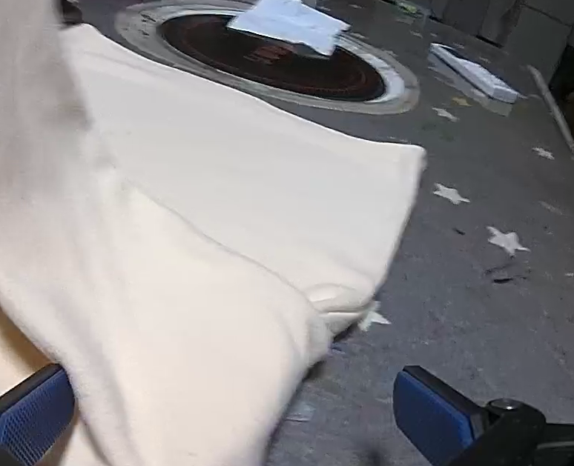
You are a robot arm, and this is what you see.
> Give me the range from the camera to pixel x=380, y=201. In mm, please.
Around 308 mm.
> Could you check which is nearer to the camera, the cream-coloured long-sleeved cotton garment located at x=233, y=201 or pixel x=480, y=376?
Pixel x=480, y=376.
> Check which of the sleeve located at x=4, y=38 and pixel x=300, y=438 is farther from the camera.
Pixel x=300, y=438.
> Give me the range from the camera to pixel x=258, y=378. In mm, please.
Around 169 mm.
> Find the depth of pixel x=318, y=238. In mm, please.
Around 265 mm.
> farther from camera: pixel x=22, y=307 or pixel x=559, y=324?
Pixel x=559, y=324.
